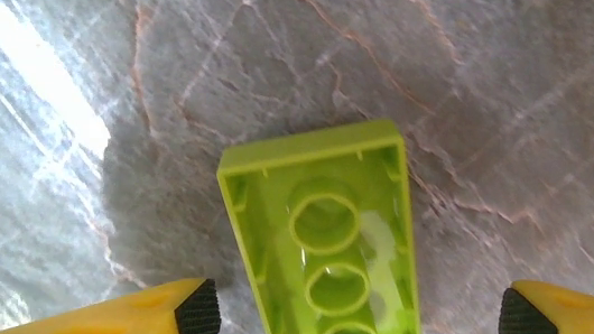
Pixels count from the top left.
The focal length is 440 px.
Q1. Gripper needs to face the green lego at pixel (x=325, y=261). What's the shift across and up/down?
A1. left 0.7 centimeters and up 1.2 centimeters

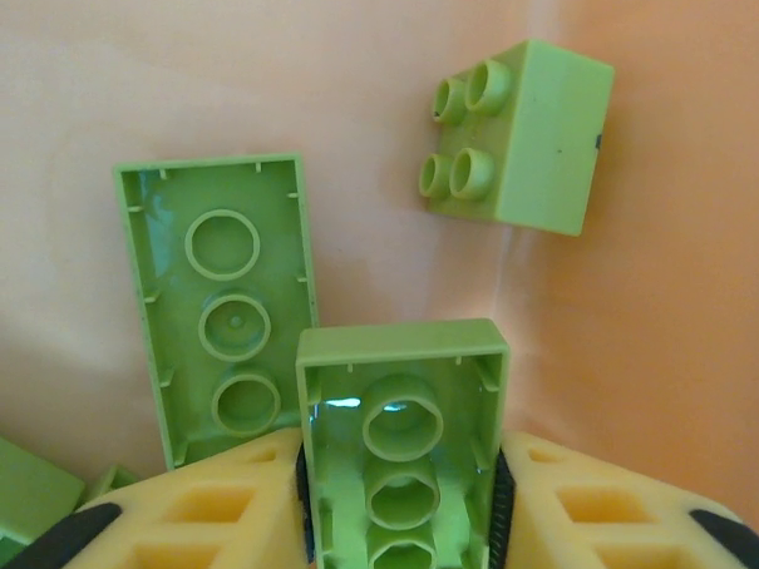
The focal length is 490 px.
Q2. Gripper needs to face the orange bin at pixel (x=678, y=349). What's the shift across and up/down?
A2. right 4.9 centimeters and up 2.2 centimeters

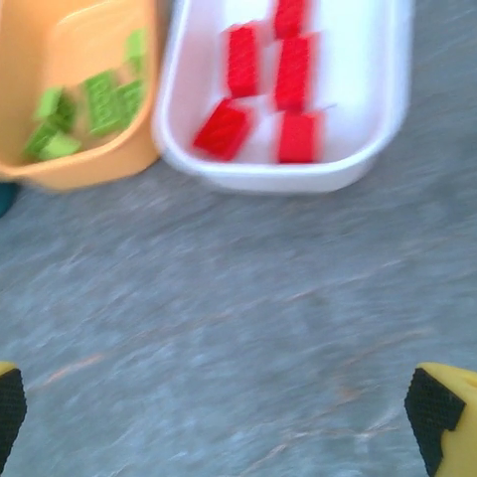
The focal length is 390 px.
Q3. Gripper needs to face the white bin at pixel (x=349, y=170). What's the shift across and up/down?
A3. right 8.4 centimeters and up 0.3 centimeters

